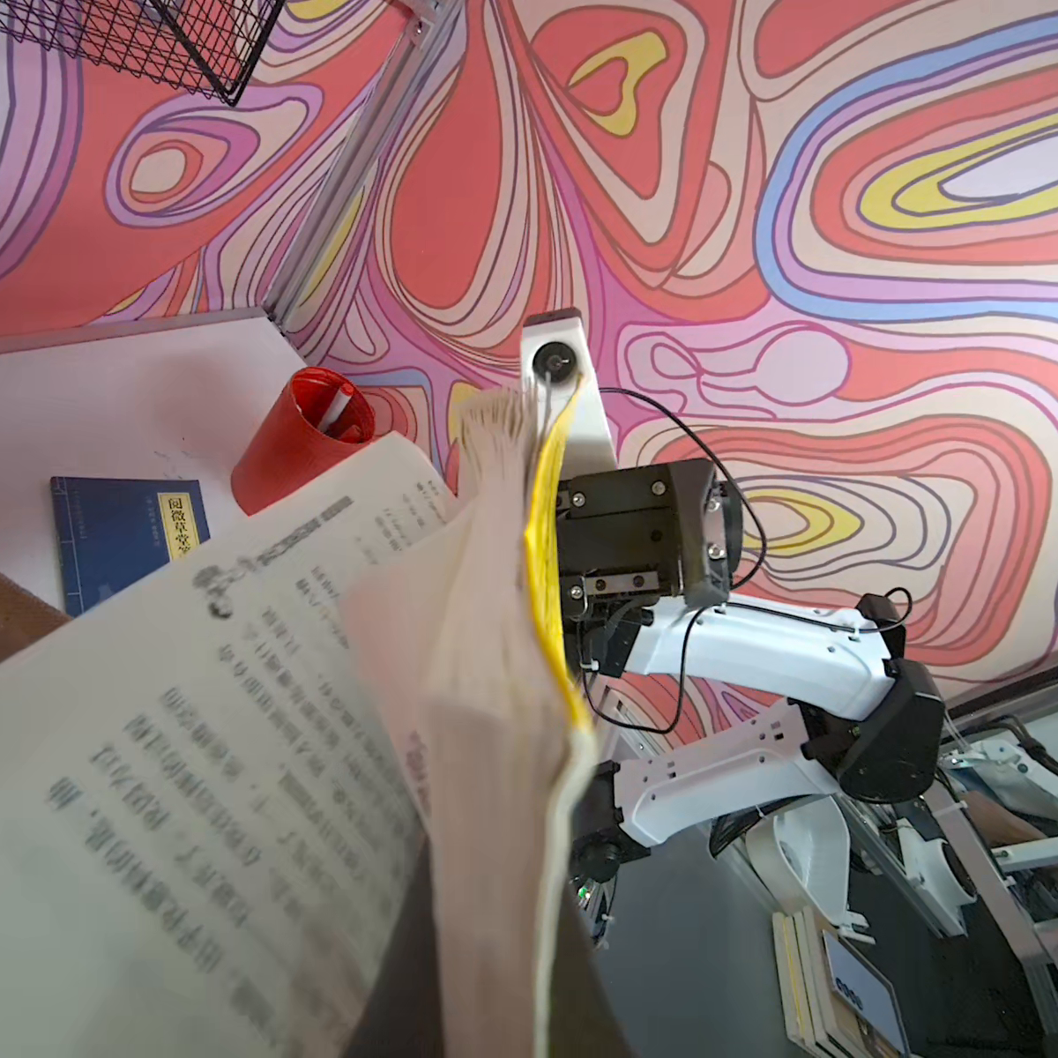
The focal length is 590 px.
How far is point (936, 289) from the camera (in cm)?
59.8
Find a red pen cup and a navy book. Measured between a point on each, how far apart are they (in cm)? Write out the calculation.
Red pen cup: pixel (282, 446), depth ≈ 62.7 cm
Navy book: pixel (130, 526), depth ≈ 57.6 cm
Difference in the image plane ≈ 15.4 cm
Depth difference = 62.7 - 57.6 = 5.1 cm
Distance = √(difference in the image plane² + depth difference²) = √(15.4² + 5.1²) = 16.2 cm
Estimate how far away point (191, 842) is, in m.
0.103
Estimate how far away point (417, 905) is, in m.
0.075
